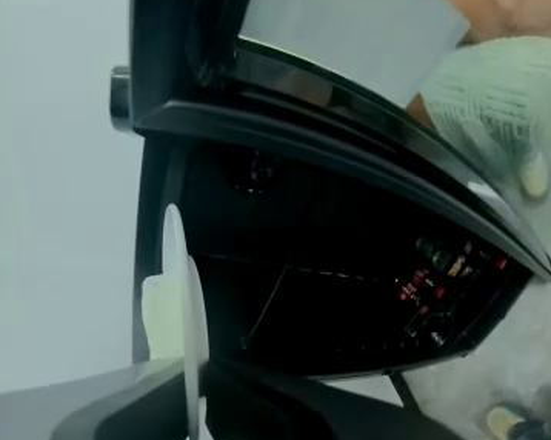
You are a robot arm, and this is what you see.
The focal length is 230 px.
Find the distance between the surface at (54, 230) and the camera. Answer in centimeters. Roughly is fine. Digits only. 53
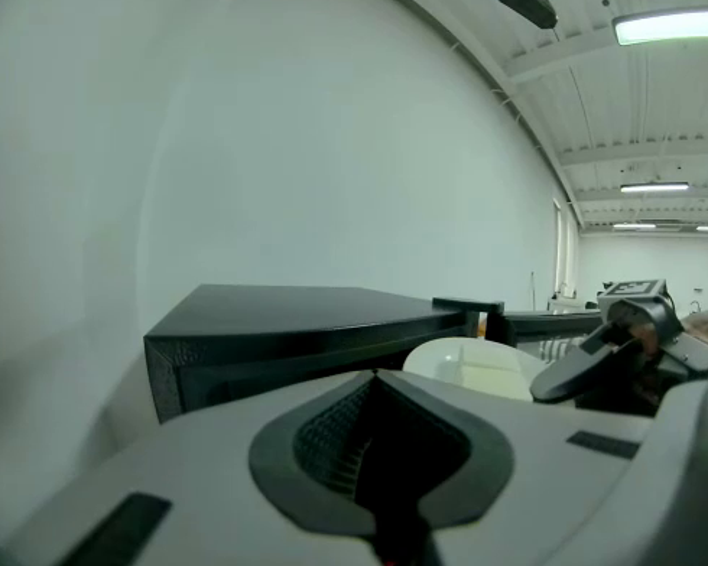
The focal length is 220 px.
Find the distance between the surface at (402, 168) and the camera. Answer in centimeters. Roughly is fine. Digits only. 81
